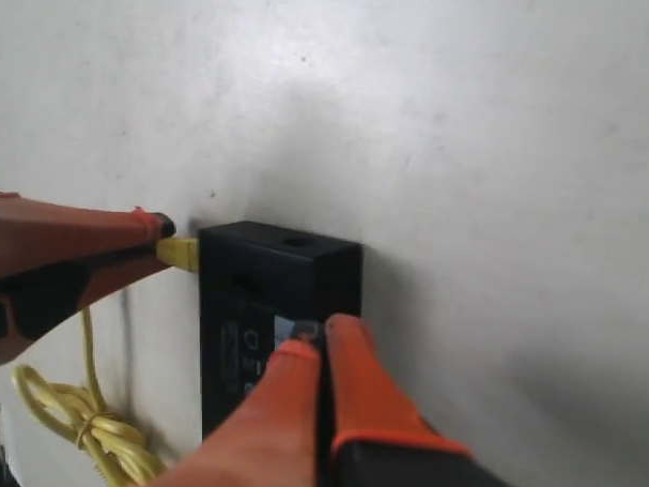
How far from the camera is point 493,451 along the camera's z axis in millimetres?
149

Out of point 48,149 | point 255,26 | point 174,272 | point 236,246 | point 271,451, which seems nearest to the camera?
point 271,451

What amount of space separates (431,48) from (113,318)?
22.8 cm

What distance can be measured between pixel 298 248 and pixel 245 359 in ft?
0.131

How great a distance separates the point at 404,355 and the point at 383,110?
0.075 m

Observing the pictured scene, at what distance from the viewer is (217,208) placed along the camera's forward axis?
0.710 feet

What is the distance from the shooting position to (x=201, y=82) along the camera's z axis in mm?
212

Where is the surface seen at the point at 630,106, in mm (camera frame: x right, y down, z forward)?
(66, -30, 113)

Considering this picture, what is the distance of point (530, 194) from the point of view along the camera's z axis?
131mm

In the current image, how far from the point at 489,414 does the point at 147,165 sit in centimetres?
18.4

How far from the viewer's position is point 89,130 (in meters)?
0.281

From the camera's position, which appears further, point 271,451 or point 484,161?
point 484,161

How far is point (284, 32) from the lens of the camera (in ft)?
0.581

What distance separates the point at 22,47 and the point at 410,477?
0.358 meters

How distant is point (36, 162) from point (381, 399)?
1.057ft

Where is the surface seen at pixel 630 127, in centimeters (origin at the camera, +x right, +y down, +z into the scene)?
(6.6, -2.5, 11.4)

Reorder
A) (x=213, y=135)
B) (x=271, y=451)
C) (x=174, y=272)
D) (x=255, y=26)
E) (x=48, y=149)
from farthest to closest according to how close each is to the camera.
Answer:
1. (x=48, y=149)
2. (x=174, y=272)
3. (x=213, y=135)
4. (x=255, y=26)
5. (x=271, y=451)

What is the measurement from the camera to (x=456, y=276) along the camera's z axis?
0.148m

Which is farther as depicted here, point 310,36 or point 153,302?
point 153,302

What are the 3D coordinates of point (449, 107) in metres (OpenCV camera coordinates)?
(0.034, -0.037, 0.141)

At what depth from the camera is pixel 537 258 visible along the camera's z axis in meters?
0.132

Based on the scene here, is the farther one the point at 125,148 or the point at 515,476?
the point at 125,148

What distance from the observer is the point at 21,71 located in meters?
0.330
